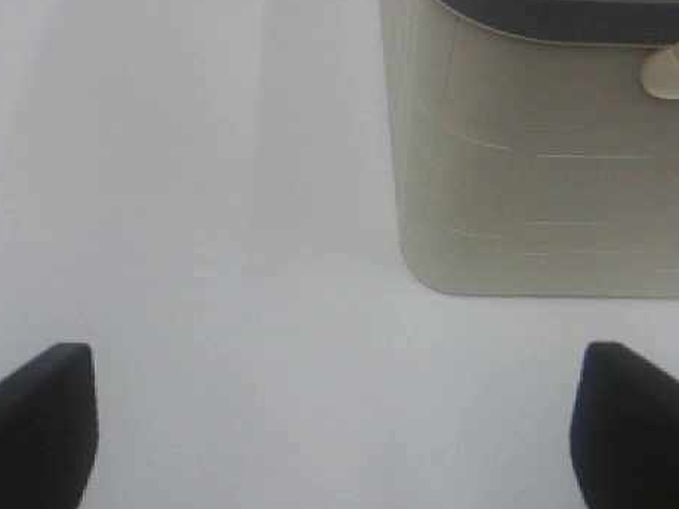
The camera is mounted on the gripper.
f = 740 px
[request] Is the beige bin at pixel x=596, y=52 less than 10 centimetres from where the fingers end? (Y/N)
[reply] N
